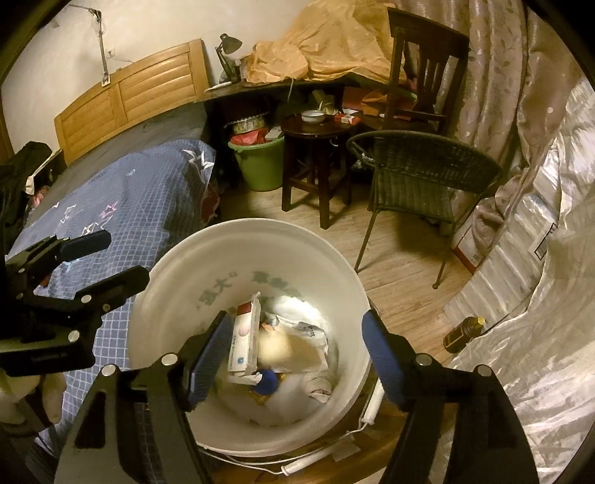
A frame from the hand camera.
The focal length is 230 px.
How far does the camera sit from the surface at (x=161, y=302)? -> 24.2 centimetres.
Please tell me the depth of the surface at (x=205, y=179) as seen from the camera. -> 64.2 centimetres.
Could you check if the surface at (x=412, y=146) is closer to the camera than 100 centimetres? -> Yes.
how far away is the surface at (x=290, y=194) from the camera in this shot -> 108.0 centimetres.
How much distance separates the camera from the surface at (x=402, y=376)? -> 6.6 centimetres.
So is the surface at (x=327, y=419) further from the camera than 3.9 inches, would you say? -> Yes.
